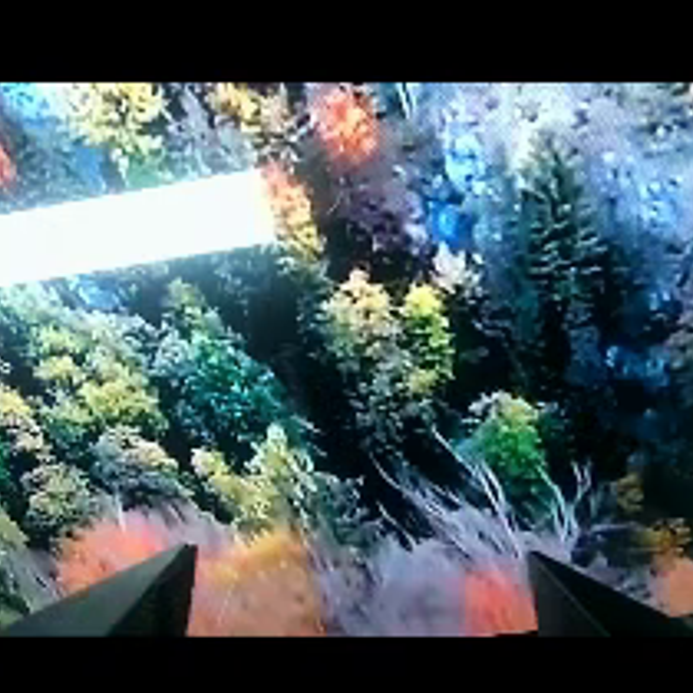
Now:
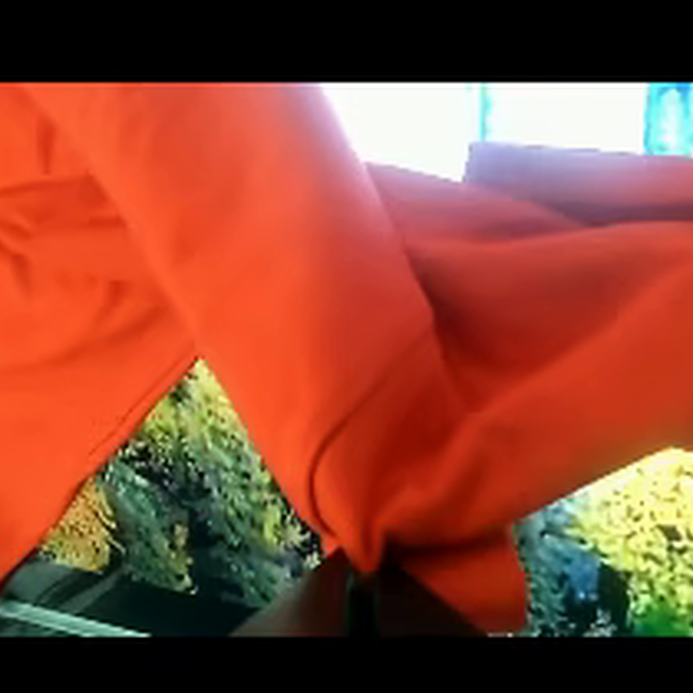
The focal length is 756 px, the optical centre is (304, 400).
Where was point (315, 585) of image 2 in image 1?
on the gripper
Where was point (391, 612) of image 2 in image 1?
on the gripper
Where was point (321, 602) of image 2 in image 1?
on the gripper
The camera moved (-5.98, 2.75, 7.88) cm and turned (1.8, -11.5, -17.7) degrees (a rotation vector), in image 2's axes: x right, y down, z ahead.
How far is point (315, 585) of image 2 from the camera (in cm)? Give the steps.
In image 1: it moves with the camera, so can't triangulate
Estimated depth ≈ 13.6 cm
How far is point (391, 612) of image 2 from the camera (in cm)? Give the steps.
In image 1: it moves with the camera, so can't triangulate
Estimated depth ≈ 12.7 cm
